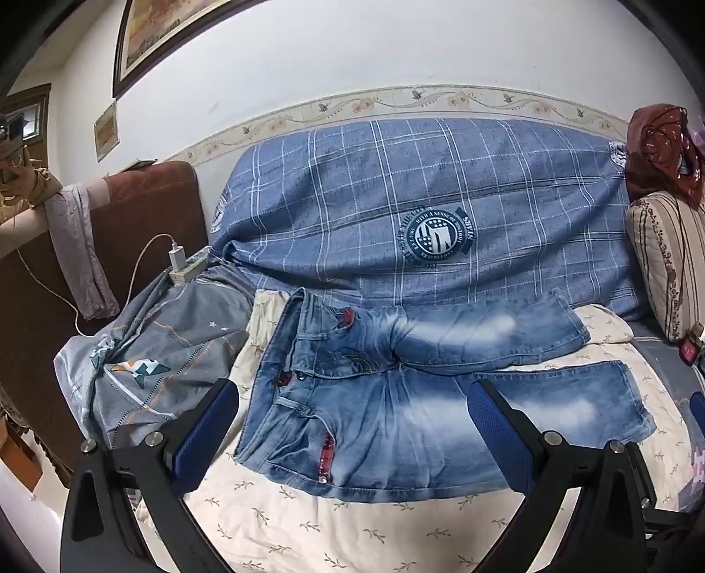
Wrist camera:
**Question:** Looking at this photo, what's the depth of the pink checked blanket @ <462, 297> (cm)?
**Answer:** There isn't a pink checked blanket in this view.

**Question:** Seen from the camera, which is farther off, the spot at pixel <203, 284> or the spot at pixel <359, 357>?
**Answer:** Looks like the spot at pixel <203, 284>.

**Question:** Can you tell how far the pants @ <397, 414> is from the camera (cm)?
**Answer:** Roughly 34 cm from the viewpoint.

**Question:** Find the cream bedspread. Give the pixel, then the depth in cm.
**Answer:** <309, 529>, 22 cm

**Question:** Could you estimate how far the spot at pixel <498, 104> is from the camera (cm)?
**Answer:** The spot at pixel <498, 104> sits about 57 cm away.

